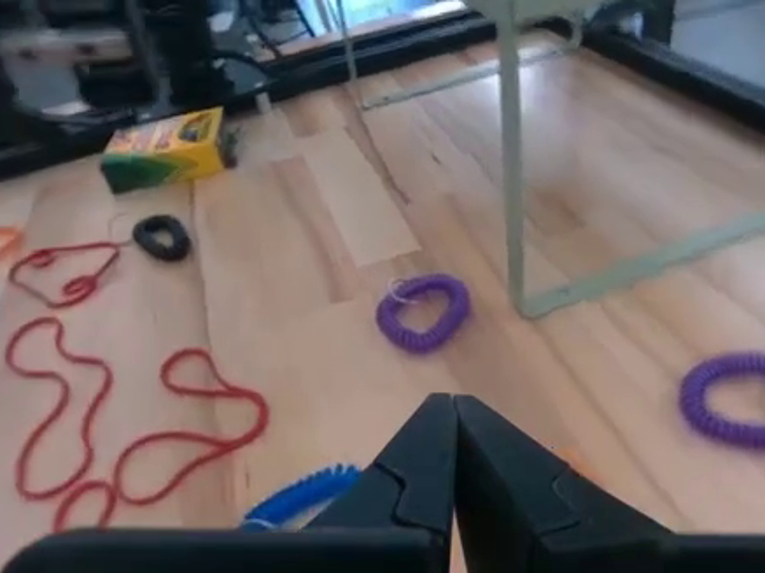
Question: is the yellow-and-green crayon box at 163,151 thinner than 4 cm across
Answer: no

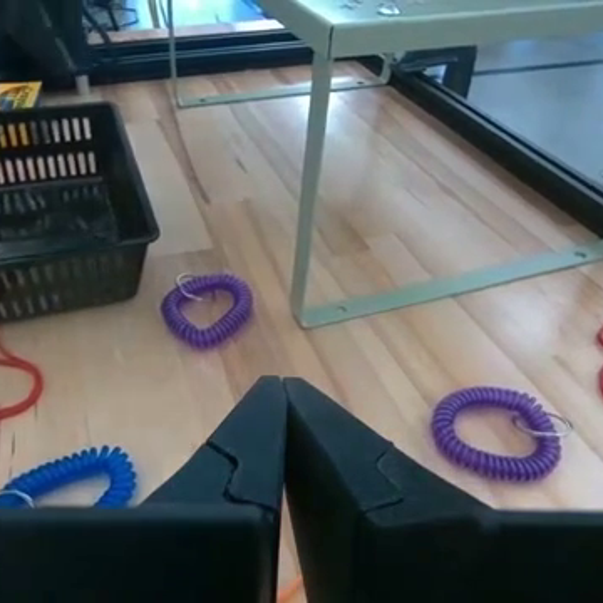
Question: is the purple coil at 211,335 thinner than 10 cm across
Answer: yes

